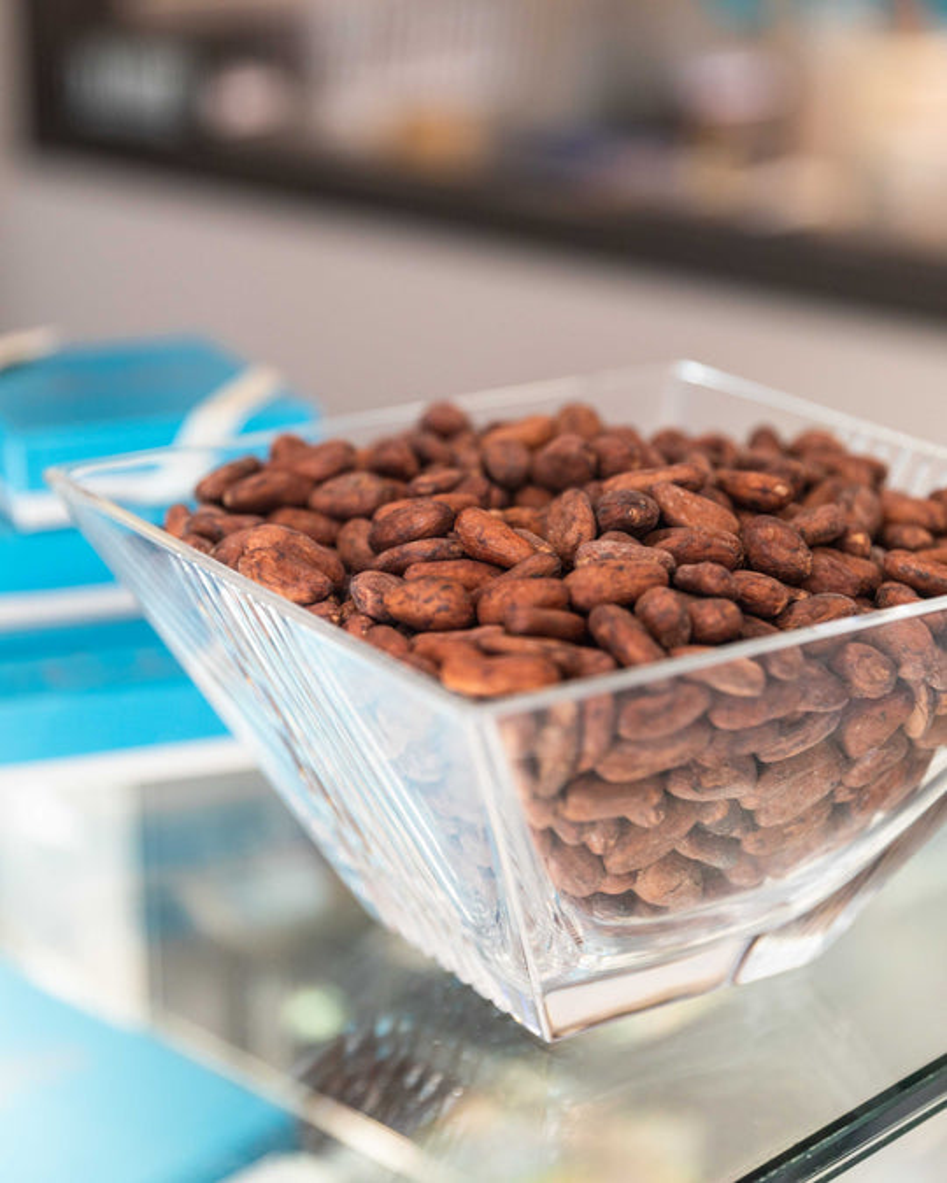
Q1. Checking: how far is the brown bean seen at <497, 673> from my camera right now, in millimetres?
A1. 436 millimetres

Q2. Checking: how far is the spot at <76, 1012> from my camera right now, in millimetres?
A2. 532 millimetres

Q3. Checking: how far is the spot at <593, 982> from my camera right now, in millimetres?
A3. 487 millimetres

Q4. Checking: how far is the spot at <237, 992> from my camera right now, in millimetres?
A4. 537 millimetres

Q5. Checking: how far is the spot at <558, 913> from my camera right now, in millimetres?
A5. 465 millimetres

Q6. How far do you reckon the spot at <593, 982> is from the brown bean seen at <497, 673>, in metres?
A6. 0.088 metres

